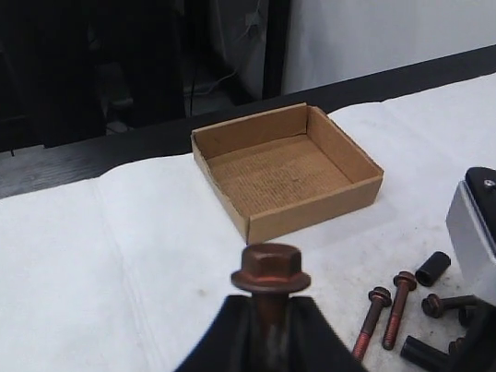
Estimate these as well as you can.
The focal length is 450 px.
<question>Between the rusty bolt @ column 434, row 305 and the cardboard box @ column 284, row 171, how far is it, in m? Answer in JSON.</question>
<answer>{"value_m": 0.219}</answer>
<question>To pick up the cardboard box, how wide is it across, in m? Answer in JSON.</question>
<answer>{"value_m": 0.167}</answer>
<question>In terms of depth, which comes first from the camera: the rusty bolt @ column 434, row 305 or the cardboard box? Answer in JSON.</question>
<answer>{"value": "rusty bolt"}</answer>
